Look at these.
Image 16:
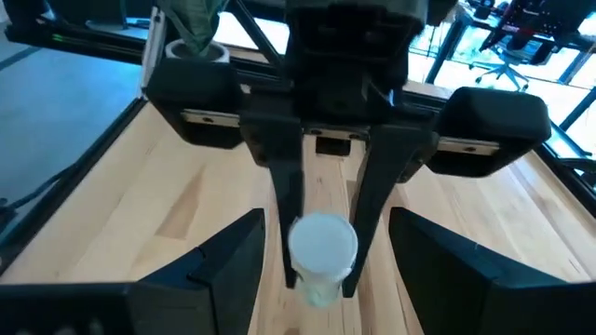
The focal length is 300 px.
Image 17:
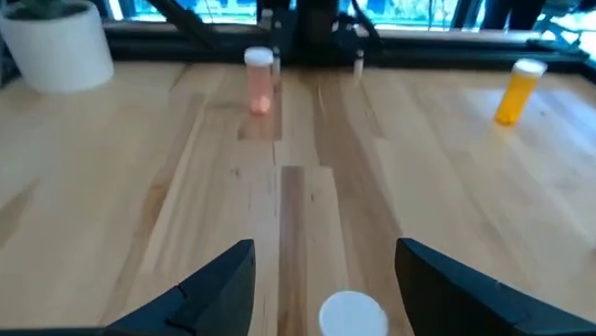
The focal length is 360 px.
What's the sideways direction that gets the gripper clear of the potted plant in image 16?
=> right
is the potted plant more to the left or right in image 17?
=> left
